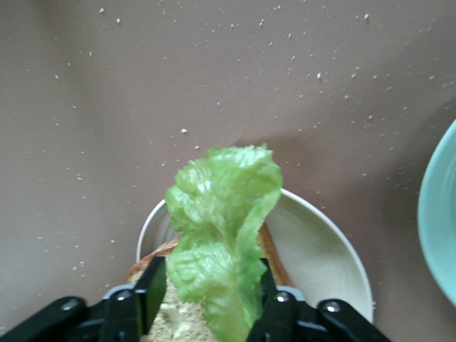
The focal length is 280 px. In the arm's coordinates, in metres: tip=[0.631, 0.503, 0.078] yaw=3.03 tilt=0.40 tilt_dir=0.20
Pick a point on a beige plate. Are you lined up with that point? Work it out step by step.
Beige plate: pixel (320, 241)
Going straight down, the gripper lands at: (211, 272)
Offset right in the picture ≈ 0.058 m
Offset up in the picture ≈ -0.002 m
Picture right, in the arm's axes = (cos(yaw), sin(yaw)) = (cos(3.03), sin(3.03)) = (-0.994, 0.111)
Picture up, in the arm's axes = (-sin(yaw), cos(yaw)) = (-0.111, -0.994)
Move = offset right × picture right + offset up × picture up = 0.058 × (-0.994, 0.111) + (-0.002) × (-0.111, -0.994) = (-0.057, 0.008) m
New position = tip + move = (0.631, 0.503) + (-0.057, 0.008) = (0.574, 0.511) m
Length of the move = √((-0.057)² + 0.008²) = 0.058 m
Lined up (within 0.02 m)? 0.058 ≥ 0.02, so no
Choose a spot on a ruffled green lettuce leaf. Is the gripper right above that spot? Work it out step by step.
Ruffled green lettuce leaf: pixel (221, 229)
Going straight down, the gripper lands at: (211, 272)
Offset right in the picture ≈ 0.006 m
Offset up in the picture ≈ 0.029 m
Picture right, in the arm's axes = (cos(yaw), sin(yaw)) = (cos(3.03), sin(3.03)) = (-0.994, 0.111)
Picture up, in the arm's axes = (-sin(yaw), cos(yaw)) = (-0.111, -0.994)
Move = offset right × picture right + offset up × picture up = 0.006 × (-0.994, 0.111) + 0.029 × (-0.111, -0.994) = (-0.009, -0.028) m
New position = tip + move = (0.631, 0.503) + (-0.009, -0.028) = (0.622, 0.475) m
Length of the move = √((-0.009)² + (-0.028)²) = 0.029 m
Lined up (within 0.02 m)? 0.029 ≥ 0.02, so no
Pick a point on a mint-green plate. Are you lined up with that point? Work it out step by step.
Mint-green plate: pixel (442, 229)
Going straight down, the gripper lands at: (211, 272)
Offset right in the picture ≈ 0.127 m
Offset up in the picture ≈ 0.022 m
Picture right, in the arm's axes = (cos(yaw), sin(yaw)) = (cos(3.03), sin(3.03)) = (-0.994, 0.111)
Picture up, in the arm's axes = (-sin(yaw), cos(yaw)) = (-0.111, -0.994)
Move = offset right × picture right + offset up × picture up = 0.127 × (-0.994, 0.111) + 0.022 × (-0.111, -0.994) = (-0.129, -0.008) m
New position = tip + move = (0.631, 0.503) + (-0.129, -0.008) = (0.502, 0.495) m
Length of the move = √((-0.129)² + (-0.008)²) = 0.129 m
Lined up (within 0.02 m)? 0.129 ≥ 0.02, so no
